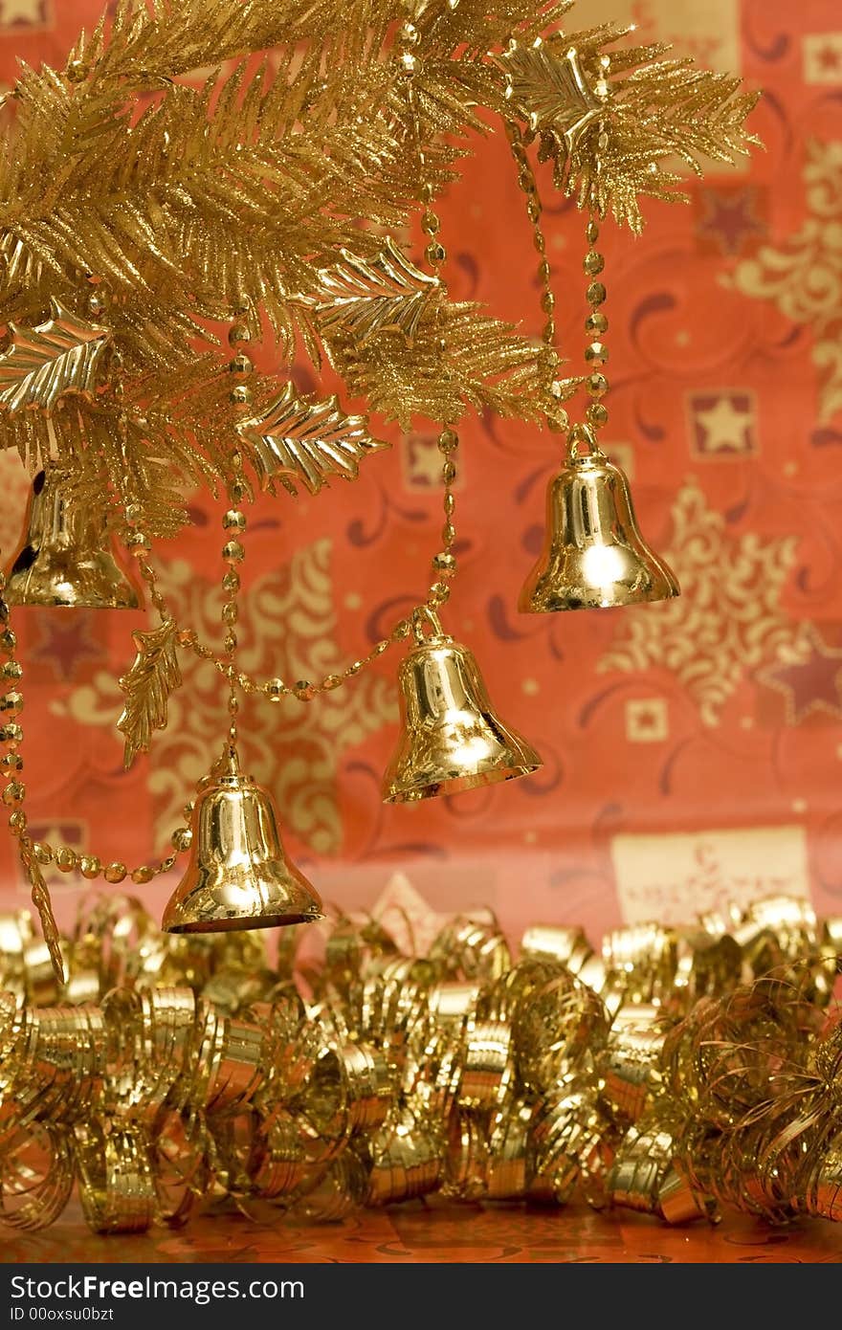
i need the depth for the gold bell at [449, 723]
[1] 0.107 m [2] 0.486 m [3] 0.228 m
2
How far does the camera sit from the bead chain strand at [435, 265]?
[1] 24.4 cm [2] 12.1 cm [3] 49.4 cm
3
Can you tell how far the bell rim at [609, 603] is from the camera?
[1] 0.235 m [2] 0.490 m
2
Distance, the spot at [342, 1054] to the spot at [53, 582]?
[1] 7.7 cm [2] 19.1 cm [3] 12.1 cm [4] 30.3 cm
3
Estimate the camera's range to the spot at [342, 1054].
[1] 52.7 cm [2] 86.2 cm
1
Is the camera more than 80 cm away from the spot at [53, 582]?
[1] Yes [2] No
2
